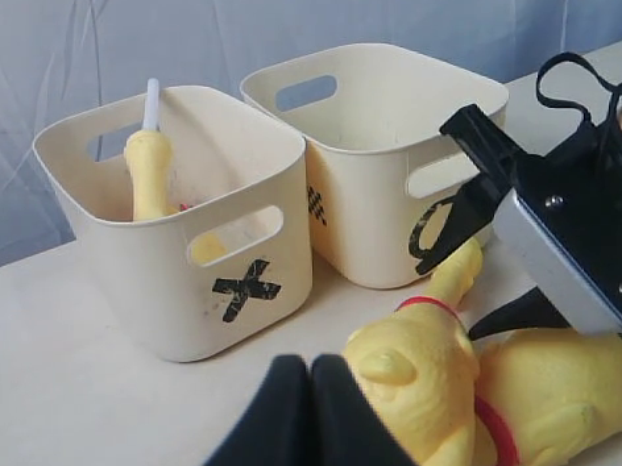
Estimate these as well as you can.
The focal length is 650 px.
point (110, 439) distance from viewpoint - 469 mm
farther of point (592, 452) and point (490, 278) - Point (490, 278)
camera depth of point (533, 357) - 402 mm
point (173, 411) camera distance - 484 mm
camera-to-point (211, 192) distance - 704 mm
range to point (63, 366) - 538 mm
